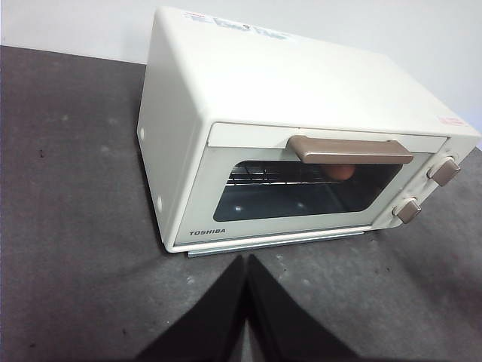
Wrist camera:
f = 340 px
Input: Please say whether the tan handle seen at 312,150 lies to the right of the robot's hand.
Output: yes
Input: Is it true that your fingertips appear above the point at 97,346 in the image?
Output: yes
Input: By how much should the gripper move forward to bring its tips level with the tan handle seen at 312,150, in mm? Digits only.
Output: 170
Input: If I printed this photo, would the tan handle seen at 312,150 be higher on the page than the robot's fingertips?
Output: yes
